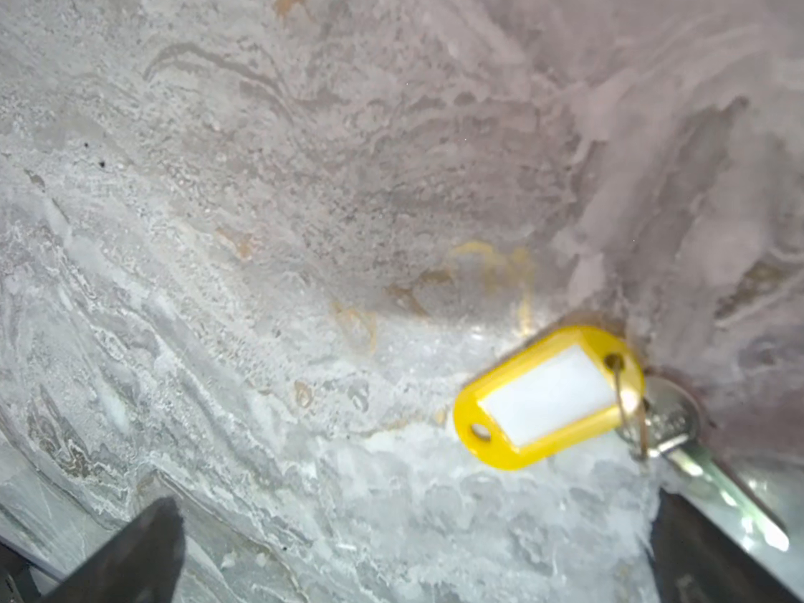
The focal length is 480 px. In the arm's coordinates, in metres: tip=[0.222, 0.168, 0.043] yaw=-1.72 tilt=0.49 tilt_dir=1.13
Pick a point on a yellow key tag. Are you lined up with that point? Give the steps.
Yellow key tag: at (545, 399)
Going straight down, the gripper lands at: (467, 421)
Gap right in the picture ≈ 0.018 m
Gap up in the picture ≈ 0.012 m
Picture right, in the arm's axes = (cos(yaw), sin(yaw)) = (cos(-1.72), sin(-1.72)) = (-0.149, -0.989)
Picture up, in the arm's axes = (-sin(yaw), cos(yaw)) = (0.989, -0.149)
Move = gap right × picture right + gap up × picture up = 0.018 × (-0.149, -0.989) + 0.012 × (0.989, -0.149) = (0.009, -0.020) m
Target = tip + move = (0.222, 0.168) + (0.009, -0.020) = (0.231, 0.148) m
Length of the move = √(0.009² + (-0.020)²) = 0.022 m
Lined up (within 0.02 m)? 0.022 ≥ 0.02, so no
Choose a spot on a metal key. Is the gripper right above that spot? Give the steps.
Metal key: at (712, 476)
Going straight down, the gripper lands at: (467, 421)
Gap right in the picture ≈ 0.053 m
Gap up in the picture ≈ 0.004 m
Picture right, in the arm's axes = (cos(yaw), sin(yaw)) = (cos(-1.72), sin(-1.72)) = (-0.149, -0.989)
Picture up, in the arm's axes = (-sin(yaw), cos(yaw)) = (0.989, -0.149)
Move = gap right × picture right + gap up × picture up = 0.053 × (-0.149, -0.989) + 0.004 × (0.989, -0.149) = (-0.004, -0.053) m
Target = tip + move = (0.222, 0.168) + (-0.004, -0.053) = (0.218, 0.115) m
Length of the move = √((-0.004)² + (-0.053)²) = 0.053 m
Lined up (within 0.02 m)? 0.053 ≥ 0.02, so no
